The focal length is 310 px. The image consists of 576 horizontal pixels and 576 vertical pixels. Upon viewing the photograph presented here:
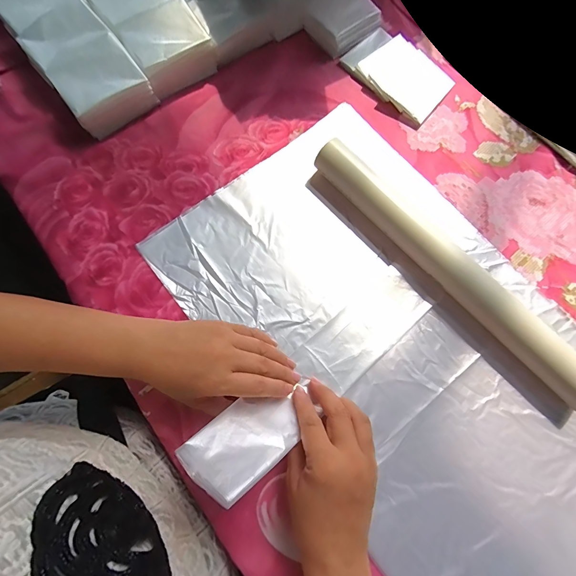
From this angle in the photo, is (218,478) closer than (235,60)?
Yes

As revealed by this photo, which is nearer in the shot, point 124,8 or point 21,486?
point 21,486

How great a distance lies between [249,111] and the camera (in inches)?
14.74

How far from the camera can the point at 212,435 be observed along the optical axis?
240 mm

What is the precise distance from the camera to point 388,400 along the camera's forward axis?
0.302 m

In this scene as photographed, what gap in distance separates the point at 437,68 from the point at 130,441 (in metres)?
0.556

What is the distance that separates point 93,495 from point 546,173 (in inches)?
21.46

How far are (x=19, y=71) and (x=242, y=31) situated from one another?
0.266m

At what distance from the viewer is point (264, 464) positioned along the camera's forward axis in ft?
0.752

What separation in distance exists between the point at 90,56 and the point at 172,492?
0.445 m

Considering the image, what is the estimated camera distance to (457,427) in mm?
297

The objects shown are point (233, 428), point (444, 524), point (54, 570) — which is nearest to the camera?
point (54, 570)

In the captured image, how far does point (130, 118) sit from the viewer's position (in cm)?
35.8

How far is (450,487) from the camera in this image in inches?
11.20

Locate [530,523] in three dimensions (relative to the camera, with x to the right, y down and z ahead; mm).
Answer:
(217, 211, 278)

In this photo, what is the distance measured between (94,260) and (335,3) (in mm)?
411

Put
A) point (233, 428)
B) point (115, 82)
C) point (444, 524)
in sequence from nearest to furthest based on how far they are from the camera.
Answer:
1. point (233, 428)
2. point (444, 524)
3. point (115, 82)

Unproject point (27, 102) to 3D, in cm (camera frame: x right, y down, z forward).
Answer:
(-29.8, -21.3, 35.6)

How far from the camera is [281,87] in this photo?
0.387 meters

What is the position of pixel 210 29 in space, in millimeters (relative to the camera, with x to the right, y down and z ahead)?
(-87, -293, 352)

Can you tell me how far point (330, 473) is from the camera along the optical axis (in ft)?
0.752

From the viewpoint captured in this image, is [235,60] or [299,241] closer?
[299,241]

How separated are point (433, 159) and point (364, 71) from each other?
0.139m
